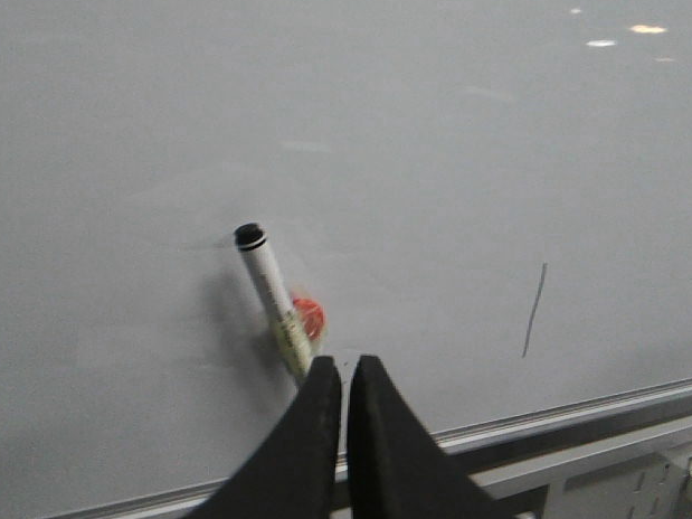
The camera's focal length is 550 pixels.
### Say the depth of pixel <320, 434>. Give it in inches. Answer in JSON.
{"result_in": 3.2}

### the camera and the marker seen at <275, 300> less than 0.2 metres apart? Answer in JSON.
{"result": false}

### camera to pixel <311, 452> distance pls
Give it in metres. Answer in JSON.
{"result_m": 0.078}

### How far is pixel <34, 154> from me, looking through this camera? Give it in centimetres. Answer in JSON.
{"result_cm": 23.5}

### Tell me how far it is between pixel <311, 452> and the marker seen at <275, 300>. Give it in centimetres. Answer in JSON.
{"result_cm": 21.3}

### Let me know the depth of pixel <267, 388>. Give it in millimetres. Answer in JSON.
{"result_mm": 323}

